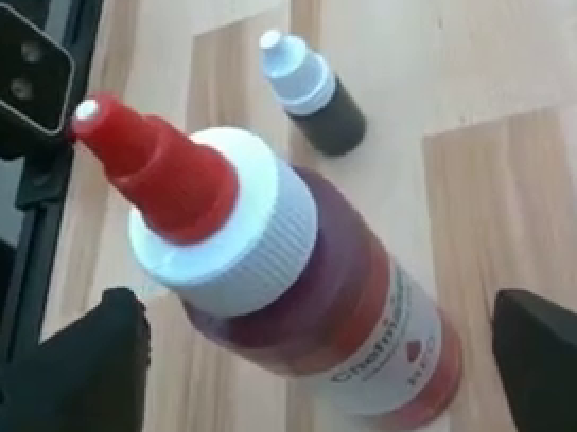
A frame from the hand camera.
nearest to cam (point (x=278, y=195)|point (x=465, y=261)): point (x=278, y=195)
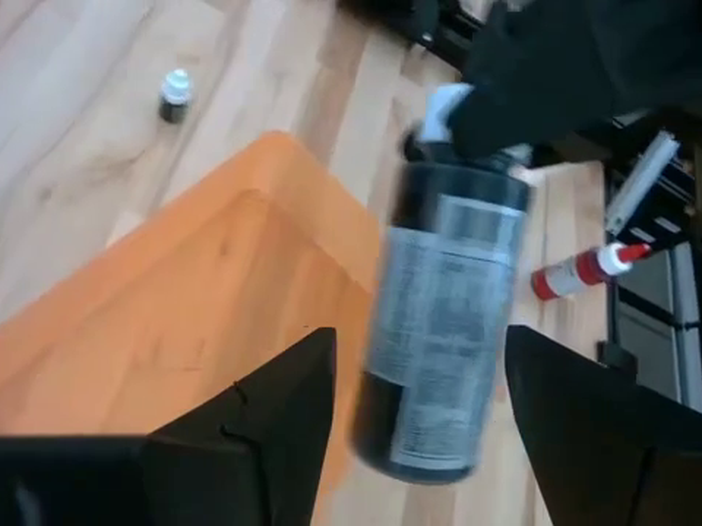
nearest to cam (point (x=552, y=35)|point (x=325, y=25)): point (x=552, y=35)
